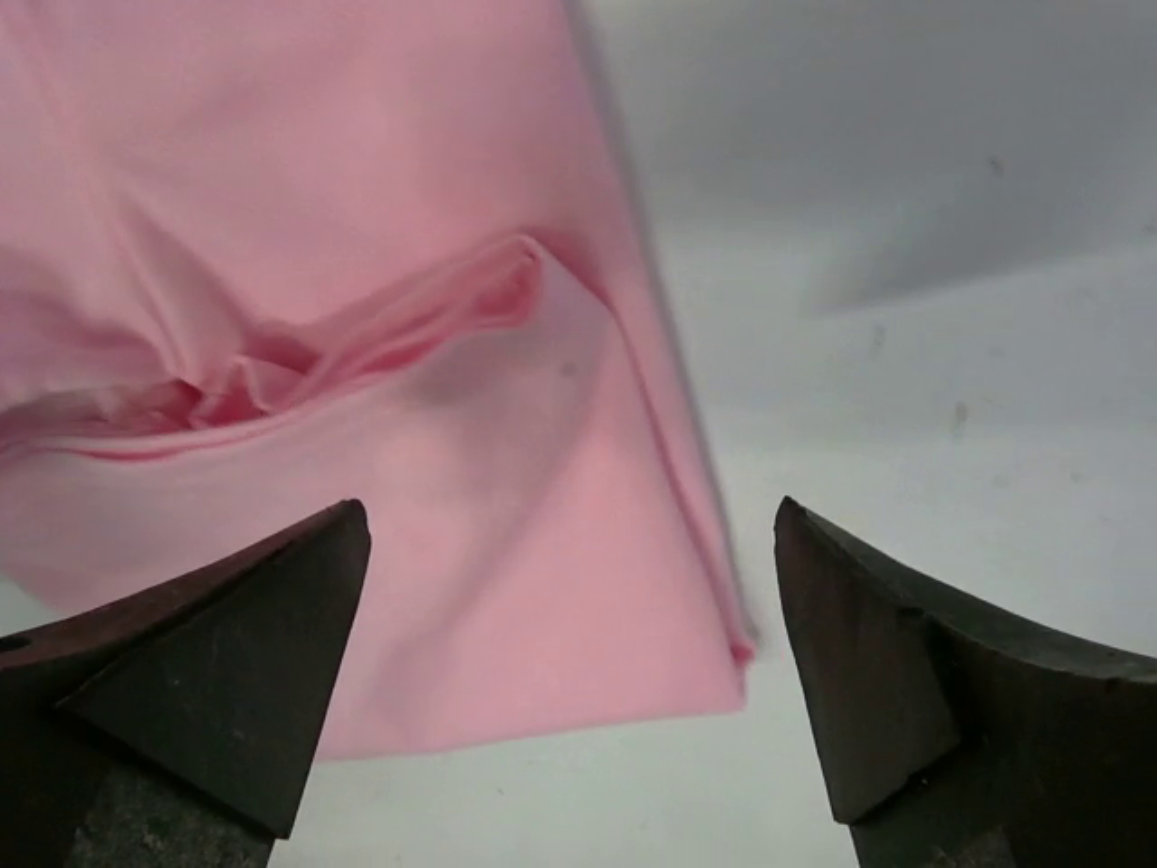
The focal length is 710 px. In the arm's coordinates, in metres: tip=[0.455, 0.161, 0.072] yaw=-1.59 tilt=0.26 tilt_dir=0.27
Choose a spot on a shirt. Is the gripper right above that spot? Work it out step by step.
Shirt: at (452, 507)
Where the gripper would land: (589, 386)
Error right in the picture ≈ -0.043 m
Error up in the picture ≈ -0.046 m
Picture right, in the arm's axes = (cos(yaw), sin(yaw)) = (cos(-1.59), sin(-1.59)) = (-0.019, -1.000)
Picture up, in the arm's axes = (-sin(yaw), cos(yaw)) = (1.000, -0.019)
Move = error right · picture right + error up · picture up = -0.043 · (-0.019, -1.000) + (-0.046) · (1.000, -0.019) = (-0.045, 0.044) m
Target = tip + move = (0.455, 0.161) + (-0.045, 0.044) = (0.410, 0.205) m
Length of the move = √((-0.045)² + 0.044²) = 0.063 m
Lined up (within 0.02 m)? 0.063 ≥ 0.02, so no
